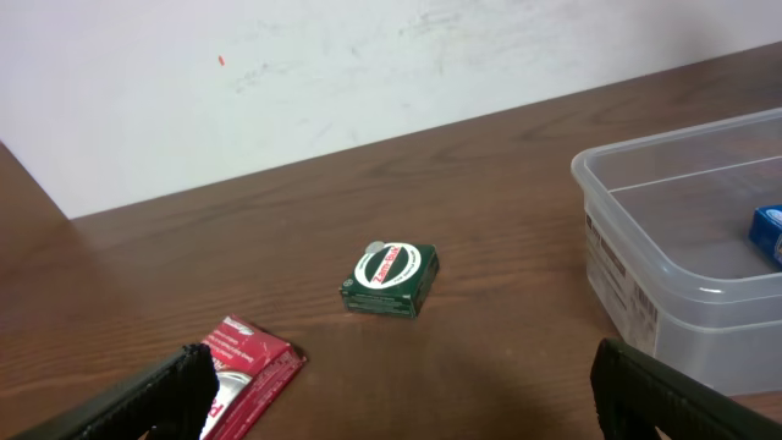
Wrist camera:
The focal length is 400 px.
<question>A hand reaching in from which edge of the photo is less likely to knock the blue carton near x=764, y=219, left or right?</question>
<answer>left</answer>
<question>From the point of view of a person staring straight into this camera, is the blue carton near x=764, y=219 toward their left or right?</question>
<answer>left</answer>
